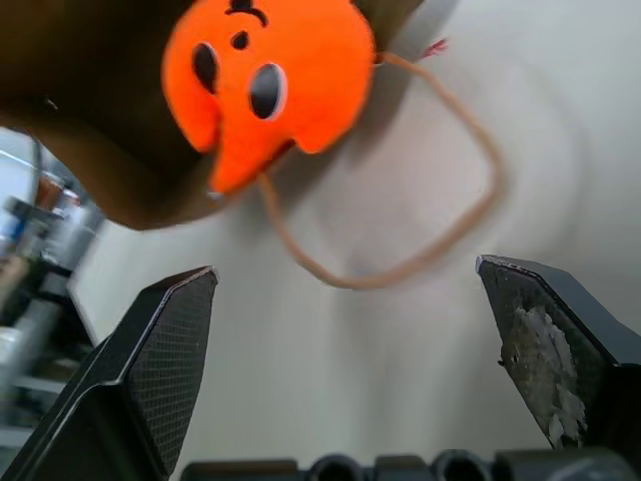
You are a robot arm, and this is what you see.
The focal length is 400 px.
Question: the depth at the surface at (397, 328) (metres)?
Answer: Roughly 0.135 metres.

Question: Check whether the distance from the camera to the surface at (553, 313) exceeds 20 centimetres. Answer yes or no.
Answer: No.

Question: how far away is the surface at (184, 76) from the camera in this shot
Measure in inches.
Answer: Roughly 6.7 inches.

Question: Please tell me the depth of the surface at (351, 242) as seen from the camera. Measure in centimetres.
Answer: Roughly 16.8 centimetres.

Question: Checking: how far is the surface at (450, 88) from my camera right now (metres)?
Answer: Roughly 0.161 metres.

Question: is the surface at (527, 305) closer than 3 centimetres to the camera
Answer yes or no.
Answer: No.

